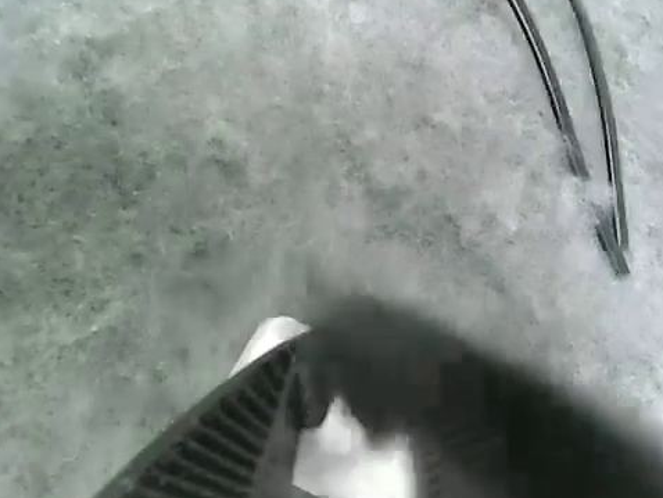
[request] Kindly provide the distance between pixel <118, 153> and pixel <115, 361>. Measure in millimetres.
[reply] 48
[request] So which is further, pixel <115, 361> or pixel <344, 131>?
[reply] pixel <344, 131>
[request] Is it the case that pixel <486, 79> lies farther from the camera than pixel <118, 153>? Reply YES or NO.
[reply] YES
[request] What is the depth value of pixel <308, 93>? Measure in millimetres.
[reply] 171
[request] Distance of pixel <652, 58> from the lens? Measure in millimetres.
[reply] 214
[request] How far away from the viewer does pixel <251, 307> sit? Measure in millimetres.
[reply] 153
